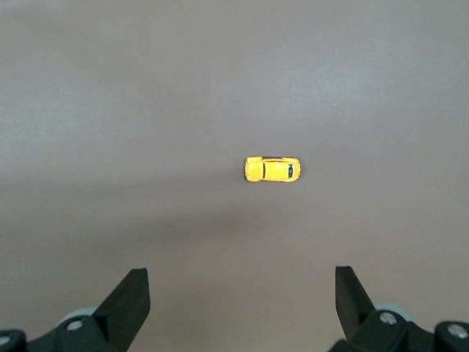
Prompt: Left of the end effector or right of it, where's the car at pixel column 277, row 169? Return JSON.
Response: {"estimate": "right"}

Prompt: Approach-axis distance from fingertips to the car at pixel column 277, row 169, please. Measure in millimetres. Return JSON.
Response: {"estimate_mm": 437}

